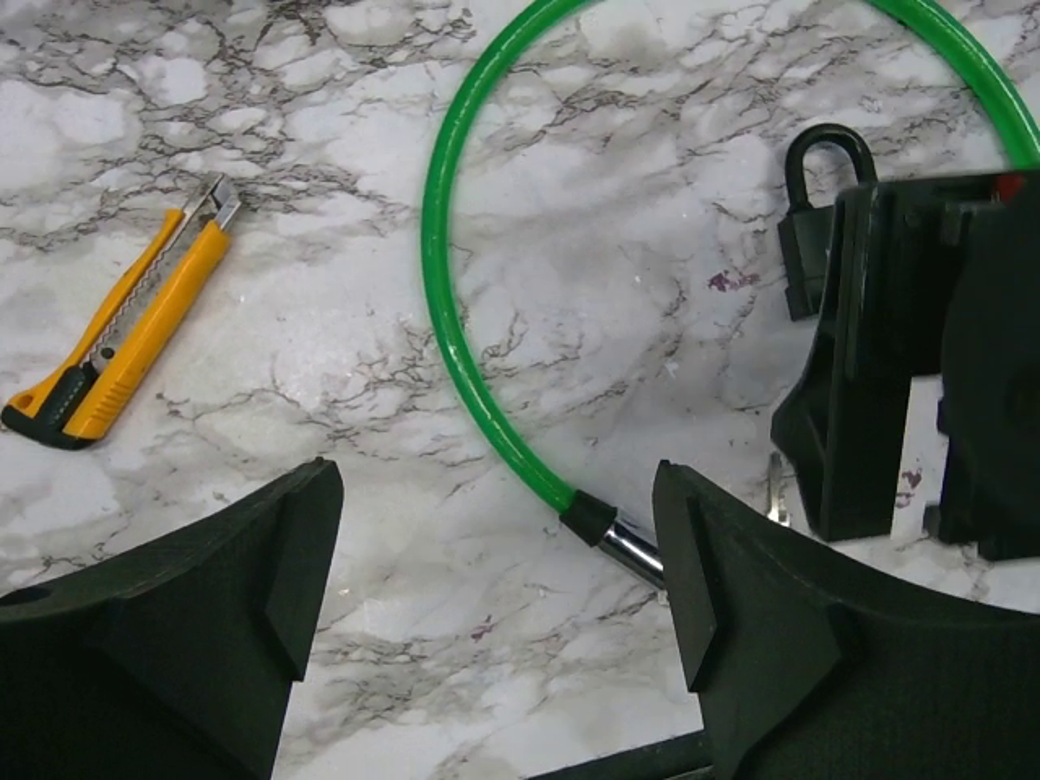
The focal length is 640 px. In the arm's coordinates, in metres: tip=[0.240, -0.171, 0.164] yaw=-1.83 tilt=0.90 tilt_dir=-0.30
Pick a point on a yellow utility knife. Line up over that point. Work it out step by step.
Yellow utility knife: at (70, 410)
Where the gripper would land: (492, 446)
Error right in the image ≈ -0.183 m
Error up in the image ≈ 0.016 m
Image right, in the arm's axes = (cos(yaw), sin(yaw)) = (cos(-1.83), sin(-1.83)) = (-0.256, -0.967)
Image up, in the arm's axes = (-sin(yaw), cos(yaw)) = (0.967, -0.256)
Move = error right × image right + error up × image up = -0.183 × (-0.256, -0.967) + 0.016 × (0.967, -0.256) = (0.062, 0.173) m
Target = tip + move = (0.240, -0.171) + (0.062, 0.173) = (0.302, 0.002) m
Distance to move = √(0.062² + 0.173²) = 0.184 m
Lined up before the move (within 0.02 m)? 0.184 ≥ 0.02, so no
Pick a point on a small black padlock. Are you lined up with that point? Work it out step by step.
Small black padlock: at (806, 223)
Where the gripper would land: (492, 446)
Error right in the image ≈ 0.139 m
Error up in the image ≈ 0.099 m
Image right, in the arm's axes = (cos(yaw), sin(yaw)) = (cos(-1.83), sin(-1.83)) = (-0.256, -0.967)
Image up, in the arm's axes = (-sin(yaw), cos(yaw)) = (0.967, -0.256)
Move = error right × image right + error up × image up = 0.139 × (-0.256, -0.967) + 0.099 × (0.967, -0.256) = (0.060, -0.160) m
Target = tip + move = (0.240, -0.171) + (0.060, -0.160) = (0.300, -0.331) m
Distance to move = √(0.060² + (-0.160)²) = 0.171 m
Lined up (within 0.02 m)? 0.171 ≥ 0.02, so no
